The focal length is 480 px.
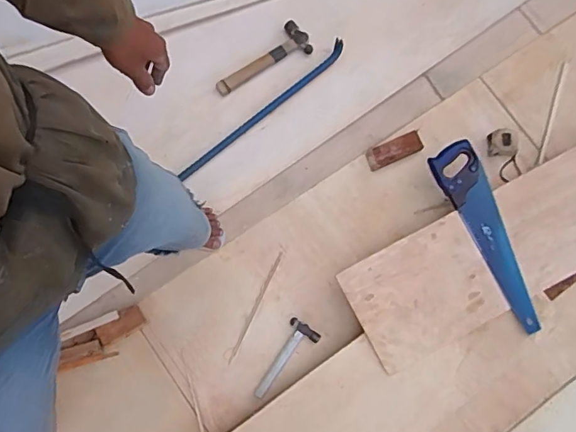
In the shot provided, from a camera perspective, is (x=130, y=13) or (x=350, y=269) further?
(x=350, y=269)

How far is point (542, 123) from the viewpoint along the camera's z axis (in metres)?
1.520

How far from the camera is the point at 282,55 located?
146.1 centimetres

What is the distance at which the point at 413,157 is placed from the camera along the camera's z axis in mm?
1442

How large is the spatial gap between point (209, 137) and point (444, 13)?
821 millimetres

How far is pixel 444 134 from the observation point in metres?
1.484

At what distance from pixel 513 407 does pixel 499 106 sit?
0.876 metres

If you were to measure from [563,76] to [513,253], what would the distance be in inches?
23.51

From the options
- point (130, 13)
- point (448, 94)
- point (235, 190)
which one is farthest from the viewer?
point (448, 94)

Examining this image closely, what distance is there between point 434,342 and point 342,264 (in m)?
0.309

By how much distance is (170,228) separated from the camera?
70.9 centimetres

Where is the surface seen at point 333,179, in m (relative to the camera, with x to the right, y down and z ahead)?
(0.130, -0.105, 1.425)

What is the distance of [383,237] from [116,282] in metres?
0.759

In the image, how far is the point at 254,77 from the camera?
4.719ft

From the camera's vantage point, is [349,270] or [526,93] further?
[526,93]

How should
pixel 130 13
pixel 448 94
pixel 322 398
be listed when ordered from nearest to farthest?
1. pixel 130 13
2. pixel 322 398
3. pixel 448 94

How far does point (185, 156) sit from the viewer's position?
4.437ft

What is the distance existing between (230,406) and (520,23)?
1441 millimetres

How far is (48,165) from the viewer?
1.400 feet

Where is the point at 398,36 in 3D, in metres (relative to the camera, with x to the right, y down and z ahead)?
(0.332, -0.542, 1.503)

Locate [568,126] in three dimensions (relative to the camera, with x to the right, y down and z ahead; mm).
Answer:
(880, -282, 1591)

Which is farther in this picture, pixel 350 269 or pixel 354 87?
pixel 354 87

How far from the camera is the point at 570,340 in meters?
1.434
